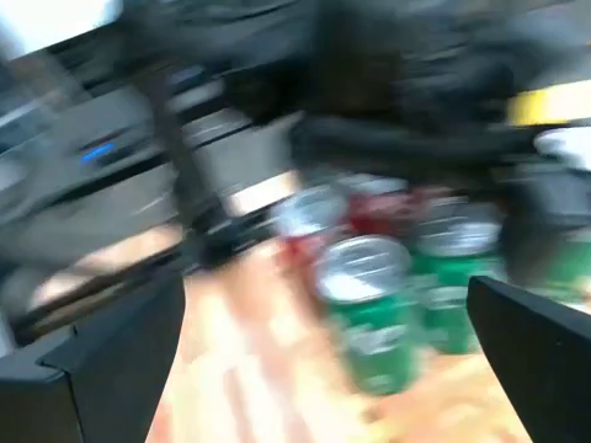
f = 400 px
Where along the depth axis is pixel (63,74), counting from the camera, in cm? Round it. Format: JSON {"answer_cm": 278}
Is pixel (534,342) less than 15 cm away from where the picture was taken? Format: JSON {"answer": true}
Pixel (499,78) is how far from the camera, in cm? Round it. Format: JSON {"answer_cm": 22}
